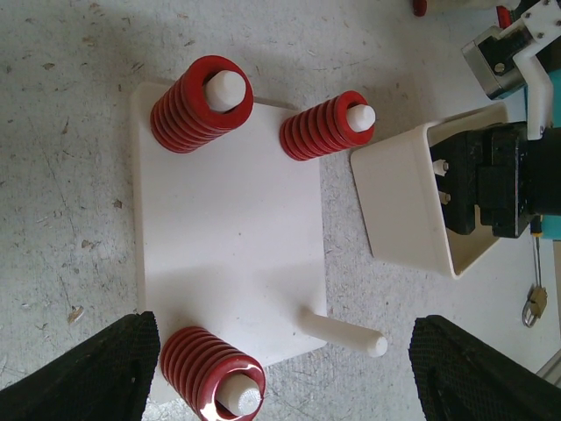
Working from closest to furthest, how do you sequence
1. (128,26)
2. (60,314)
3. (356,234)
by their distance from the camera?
(60,314) < (128,26) < (356,234)

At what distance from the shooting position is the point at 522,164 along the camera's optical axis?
8.84 inches

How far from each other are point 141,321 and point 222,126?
0.280 ft

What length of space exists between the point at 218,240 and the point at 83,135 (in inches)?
3.39

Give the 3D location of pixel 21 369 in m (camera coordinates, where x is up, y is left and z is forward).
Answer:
(-0.066, 0.113, 0.145)

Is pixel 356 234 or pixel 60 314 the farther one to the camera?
pixel 356 234

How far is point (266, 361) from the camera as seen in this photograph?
20.8 cm

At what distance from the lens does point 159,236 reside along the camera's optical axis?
17.6 centimetres

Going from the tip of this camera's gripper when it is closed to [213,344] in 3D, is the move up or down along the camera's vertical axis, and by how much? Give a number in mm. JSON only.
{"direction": "down", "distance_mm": 25}

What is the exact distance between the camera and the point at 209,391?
0.129 meters

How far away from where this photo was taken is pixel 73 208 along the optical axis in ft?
0.523

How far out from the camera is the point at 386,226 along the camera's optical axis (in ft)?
0.878

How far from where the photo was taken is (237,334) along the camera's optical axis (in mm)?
199

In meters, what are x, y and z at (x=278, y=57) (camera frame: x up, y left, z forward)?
(0.110, 0.005, 0.239)

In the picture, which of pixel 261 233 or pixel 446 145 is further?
pixel 446 145

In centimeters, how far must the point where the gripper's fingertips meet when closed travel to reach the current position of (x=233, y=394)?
5.1

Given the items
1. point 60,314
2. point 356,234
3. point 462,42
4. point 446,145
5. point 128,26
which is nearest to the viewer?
point 60,314

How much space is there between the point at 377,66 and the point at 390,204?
0.136 metres

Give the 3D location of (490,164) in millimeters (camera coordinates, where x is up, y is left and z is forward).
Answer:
(35, -141, 233)

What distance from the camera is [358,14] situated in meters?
0.296

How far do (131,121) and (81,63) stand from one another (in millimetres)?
34

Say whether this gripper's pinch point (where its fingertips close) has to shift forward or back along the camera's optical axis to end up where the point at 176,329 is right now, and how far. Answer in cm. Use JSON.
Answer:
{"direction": "forward", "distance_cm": 8.4}

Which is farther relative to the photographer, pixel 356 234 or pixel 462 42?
pixel 462 42

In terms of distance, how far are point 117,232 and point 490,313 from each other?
442mm

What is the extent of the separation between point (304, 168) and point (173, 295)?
0.393 ft

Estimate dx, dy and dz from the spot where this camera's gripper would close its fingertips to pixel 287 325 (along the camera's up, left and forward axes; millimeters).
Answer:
(-37, -1, 123)

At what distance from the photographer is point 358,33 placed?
0.964ft
